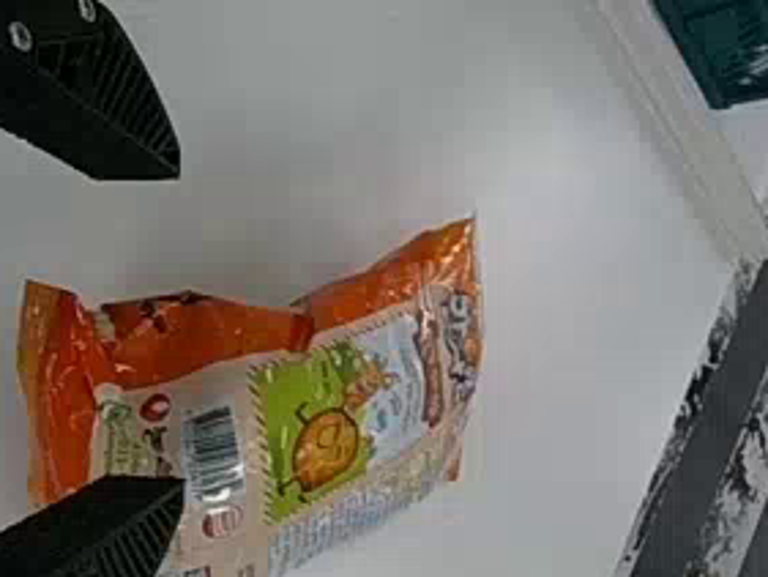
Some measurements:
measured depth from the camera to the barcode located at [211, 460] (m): 0.221
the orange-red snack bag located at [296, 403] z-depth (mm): 235
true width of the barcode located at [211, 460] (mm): 20
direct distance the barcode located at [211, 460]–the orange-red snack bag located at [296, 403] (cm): 3.8
